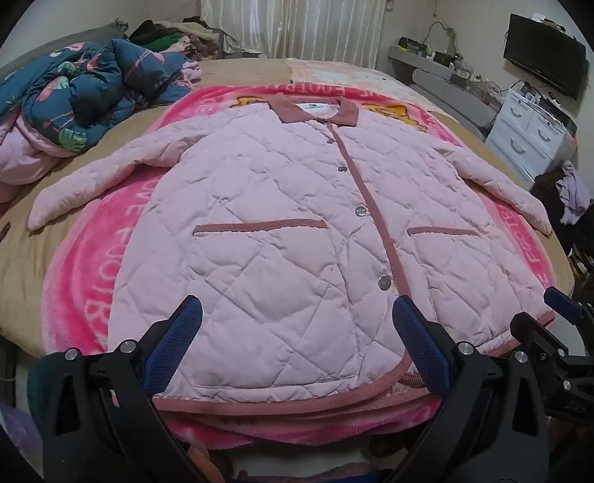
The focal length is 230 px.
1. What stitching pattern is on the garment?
Diamond quilting
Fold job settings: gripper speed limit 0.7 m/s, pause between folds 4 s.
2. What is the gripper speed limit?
The gripper speed limit is 0.7 m/s.
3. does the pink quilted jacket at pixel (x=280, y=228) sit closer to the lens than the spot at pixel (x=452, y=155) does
Yes.
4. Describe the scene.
A light pink jacket with darker pink trim is spread out on a bed, over a bright pink blanket. Bedding and clothes are piled at the back left, and a white chest of drawers and a dark wall-mounted screen are on the right. Black gripper parts with blue pads reach in at the bottom.
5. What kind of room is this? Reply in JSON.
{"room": "bedroom"}
